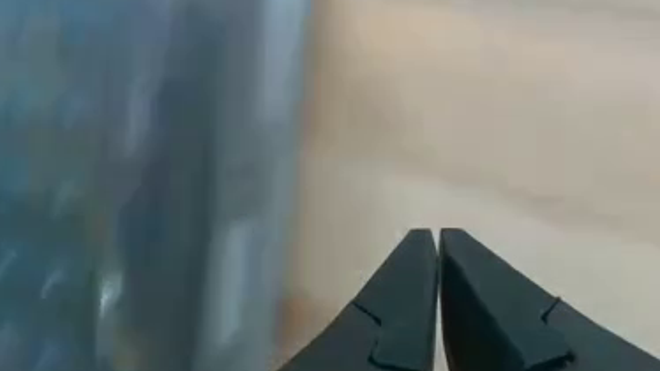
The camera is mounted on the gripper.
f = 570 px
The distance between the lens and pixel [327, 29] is 6.7in.
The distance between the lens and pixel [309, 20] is 6.8in.
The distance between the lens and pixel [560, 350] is 2.4in.
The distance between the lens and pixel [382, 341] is 2.5in.
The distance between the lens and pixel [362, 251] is 6.5in.
